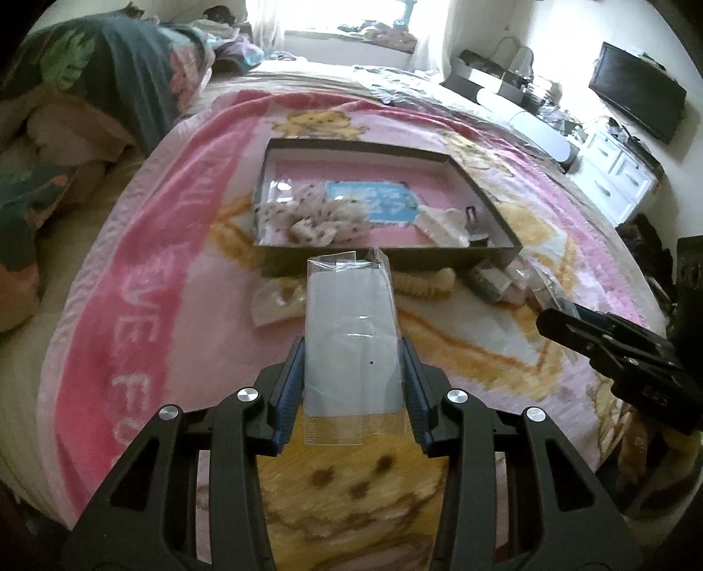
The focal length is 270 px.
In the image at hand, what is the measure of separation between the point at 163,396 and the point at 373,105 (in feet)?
2.434

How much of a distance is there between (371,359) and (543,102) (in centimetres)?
254.0

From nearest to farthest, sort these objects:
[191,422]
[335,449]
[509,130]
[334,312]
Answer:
[191,422] → [334,312] → [335,449] → [509,130]

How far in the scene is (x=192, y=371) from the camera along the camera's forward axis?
16.5 centimetres

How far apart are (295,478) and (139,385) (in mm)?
133

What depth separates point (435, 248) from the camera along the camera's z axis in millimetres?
243

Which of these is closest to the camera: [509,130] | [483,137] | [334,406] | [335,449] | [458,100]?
[334,406]

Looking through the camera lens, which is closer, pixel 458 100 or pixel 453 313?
pixel 453 313

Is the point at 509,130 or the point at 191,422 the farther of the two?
the point at 509,130

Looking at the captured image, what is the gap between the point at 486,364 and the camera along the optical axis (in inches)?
8.18

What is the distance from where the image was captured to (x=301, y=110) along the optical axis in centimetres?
53.0

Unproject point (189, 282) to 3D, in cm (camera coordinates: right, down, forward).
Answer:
(-14.6, 0.2, 21.4)

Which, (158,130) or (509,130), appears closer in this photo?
(158,130)

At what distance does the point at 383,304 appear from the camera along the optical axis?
12.1cm

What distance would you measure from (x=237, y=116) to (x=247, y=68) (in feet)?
2.428

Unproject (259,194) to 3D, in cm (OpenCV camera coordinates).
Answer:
(-9.6, -9.0, 26.5)

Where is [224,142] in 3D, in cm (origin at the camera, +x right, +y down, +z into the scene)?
(-21.6, -23.6, 38.3)

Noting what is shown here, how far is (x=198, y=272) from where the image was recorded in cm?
22.3

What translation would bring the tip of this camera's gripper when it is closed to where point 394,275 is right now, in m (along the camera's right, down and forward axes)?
(0.040, -0.039, 0.112)

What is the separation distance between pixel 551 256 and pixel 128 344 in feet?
1.807

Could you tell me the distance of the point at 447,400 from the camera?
7.3 centimetres

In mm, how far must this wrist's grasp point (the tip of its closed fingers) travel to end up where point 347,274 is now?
38

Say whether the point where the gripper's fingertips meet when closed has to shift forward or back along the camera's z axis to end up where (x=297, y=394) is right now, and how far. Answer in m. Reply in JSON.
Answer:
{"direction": "back", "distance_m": 0.038}

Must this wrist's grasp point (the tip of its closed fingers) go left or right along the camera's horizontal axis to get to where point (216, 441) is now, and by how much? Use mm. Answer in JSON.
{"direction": "left", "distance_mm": 34}

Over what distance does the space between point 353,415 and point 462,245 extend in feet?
0.746

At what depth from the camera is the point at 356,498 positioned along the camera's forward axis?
128 mm

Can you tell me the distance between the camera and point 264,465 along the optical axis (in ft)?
0.439
